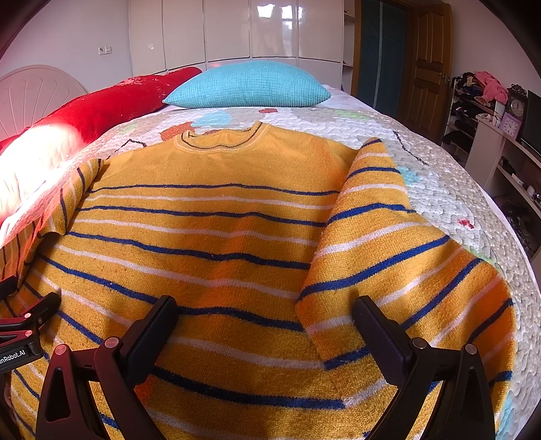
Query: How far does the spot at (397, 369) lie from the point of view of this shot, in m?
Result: 0.054 meters
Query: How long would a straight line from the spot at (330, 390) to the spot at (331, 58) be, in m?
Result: 2.246 meters
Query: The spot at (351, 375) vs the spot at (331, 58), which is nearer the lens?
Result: the spot at (351, 375)
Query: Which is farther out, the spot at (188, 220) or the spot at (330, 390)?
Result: the spot at (188, 220)
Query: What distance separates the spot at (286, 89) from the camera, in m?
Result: 0.462 meters
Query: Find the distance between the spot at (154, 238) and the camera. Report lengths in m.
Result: 0.150 meters
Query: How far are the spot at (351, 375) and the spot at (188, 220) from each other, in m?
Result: 0.156 meters
